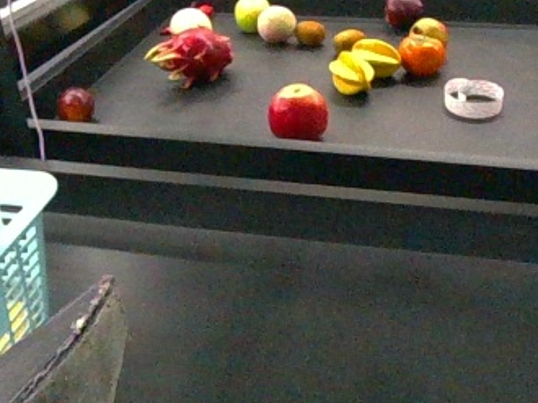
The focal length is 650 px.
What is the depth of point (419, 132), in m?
1.034
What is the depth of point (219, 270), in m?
0.763
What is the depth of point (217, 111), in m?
1.111
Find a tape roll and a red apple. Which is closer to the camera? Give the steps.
Tape roll: at (473, 98), depth ≈ 111.2 cm
Red apple: at (299, 113), depth ≈ 98.5 cm
Depths: 98.5 < 111.2
Closer to the camera: red apple
